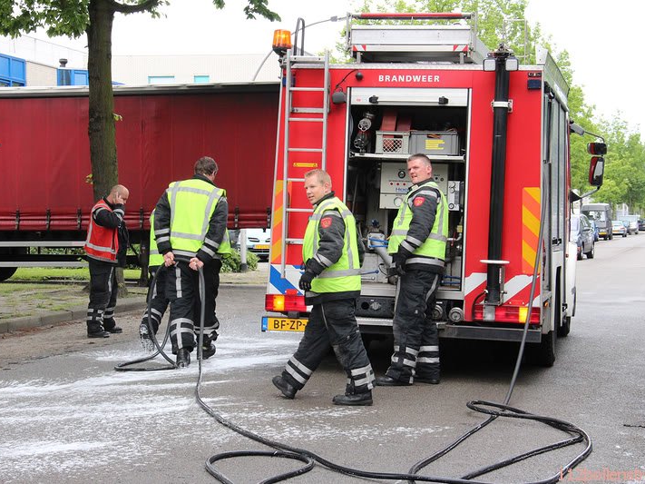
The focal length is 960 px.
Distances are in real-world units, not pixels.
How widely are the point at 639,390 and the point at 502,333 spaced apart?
131 cm

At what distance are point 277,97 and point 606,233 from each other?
48.9 m

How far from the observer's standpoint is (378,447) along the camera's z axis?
5917 mm

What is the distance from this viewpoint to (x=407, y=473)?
5.26 metres

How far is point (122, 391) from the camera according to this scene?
25.2 feet

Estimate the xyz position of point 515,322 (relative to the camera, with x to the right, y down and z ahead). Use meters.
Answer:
(1.65, 0.69, 8.22)

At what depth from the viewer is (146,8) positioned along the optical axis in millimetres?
15985

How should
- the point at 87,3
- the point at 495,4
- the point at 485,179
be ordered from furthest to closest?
1. the point at 495,4
2. the point at 87,3
3. the point at 485,179

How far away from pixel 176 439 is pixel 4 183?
14.7 metres

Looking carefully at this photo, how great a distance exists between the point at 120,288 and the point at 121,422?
31.9 feet

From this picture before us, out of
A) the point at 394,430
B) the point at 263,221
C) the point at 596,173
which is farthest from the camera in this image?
the point at 263,221

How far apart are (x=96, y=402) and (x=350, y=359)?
194 cm

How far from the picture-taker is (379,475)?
17.0ft

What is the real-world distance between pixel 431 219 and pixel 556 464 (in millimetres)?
2908

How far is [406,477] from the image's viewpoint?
5.08m

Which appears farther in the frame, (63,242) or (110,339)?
(63,242)

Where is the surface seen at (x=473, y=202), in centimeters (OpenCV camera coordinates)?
(130, -35, 834)

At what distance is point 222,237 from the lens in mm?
9033

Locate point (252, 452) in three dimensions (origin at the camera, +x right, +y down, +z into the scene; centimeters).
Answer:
(-41, 123, 559)

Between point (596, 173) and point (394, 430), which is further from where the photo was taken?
point (596, 173)

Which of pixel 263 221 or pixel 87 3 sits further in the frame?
pixel 263 221

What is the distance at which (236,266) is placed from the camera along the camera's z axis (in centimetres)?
2444

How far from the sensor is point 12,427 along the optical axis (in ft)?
20.8
